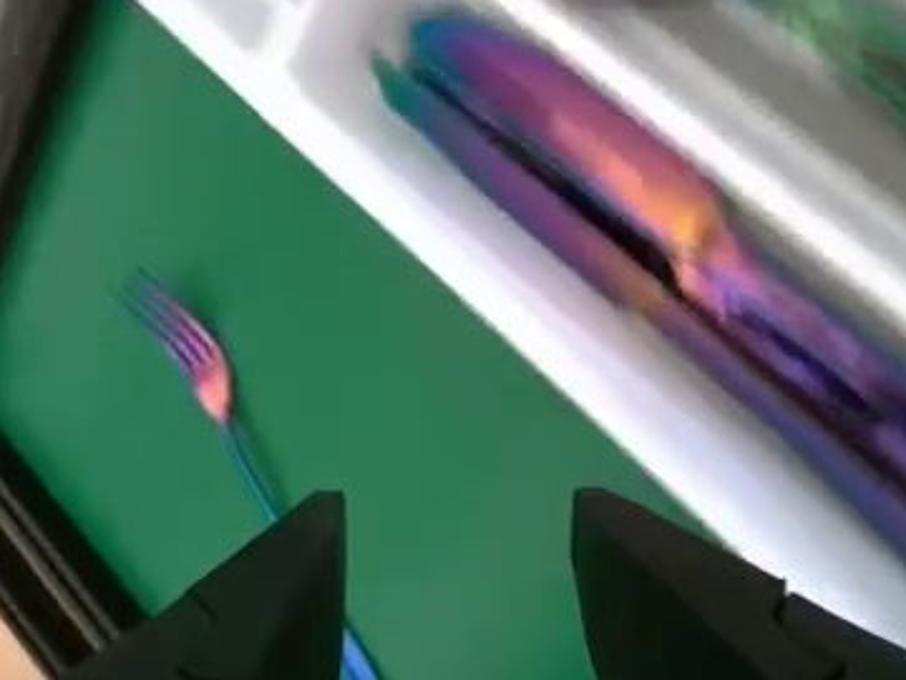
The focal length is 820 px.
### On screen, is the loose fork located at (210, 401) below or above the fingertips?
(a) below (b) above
(b)

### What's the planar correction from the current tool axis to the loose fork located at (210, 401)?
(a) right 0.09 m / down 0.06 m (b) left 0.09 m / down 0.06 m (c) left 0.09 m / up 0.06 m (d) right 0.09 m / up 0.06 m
(b)

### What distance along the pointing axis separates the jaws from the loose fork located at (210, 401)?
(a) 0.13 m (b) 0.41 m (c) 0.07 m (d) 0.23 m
(d)

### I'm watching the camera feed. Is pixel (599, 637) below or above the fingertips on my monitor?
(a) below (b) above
(a)

